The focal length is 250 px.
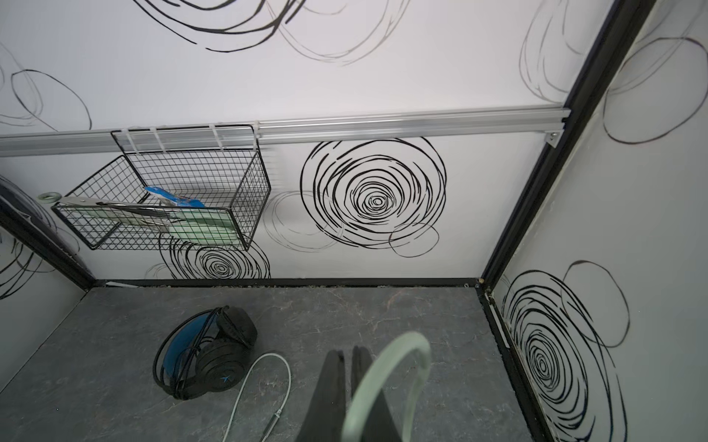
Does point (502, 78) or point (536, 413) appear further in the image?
point (536, 413)

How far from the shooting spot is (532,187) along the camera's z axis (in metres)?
0.484

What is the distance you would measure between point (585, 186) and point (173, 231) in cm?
65.1

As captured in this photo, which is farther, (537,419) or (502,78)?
(537,419)

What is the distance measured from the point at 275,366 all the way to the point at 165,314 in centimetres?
35.0

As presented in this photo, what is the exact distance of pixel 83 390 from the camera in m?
0.540

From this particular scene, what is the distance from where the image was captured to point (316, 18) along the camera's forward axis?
0.350 metres

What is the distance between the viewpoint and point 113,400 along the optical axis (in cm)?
52.4

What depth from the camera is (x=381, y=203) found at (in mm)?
560

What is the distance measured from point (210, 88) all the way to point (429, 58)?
0.358 metres

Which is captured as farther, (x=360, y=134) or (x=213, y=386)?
(x=213, y=386)

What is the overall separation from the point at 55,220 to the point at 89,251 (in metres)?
0.112

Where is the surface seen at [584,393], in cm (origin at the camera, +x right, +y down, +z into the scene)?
(39.0, 26.6, 40.3)

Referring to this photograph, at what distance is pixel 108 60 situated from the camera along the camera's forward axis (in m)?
0.399

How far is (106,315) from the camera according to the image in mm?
668

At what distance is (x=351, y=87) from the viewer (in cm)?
40.6

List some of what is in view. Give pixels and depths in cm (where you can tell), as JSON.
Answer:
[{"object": "blue headband", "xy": [179, 345], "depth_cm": 57.1}, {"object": "cable", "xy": [398, 344]}]

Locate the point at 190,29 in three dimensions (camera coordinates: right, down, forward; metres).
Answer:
(-0.230, -0.265, 0.366)
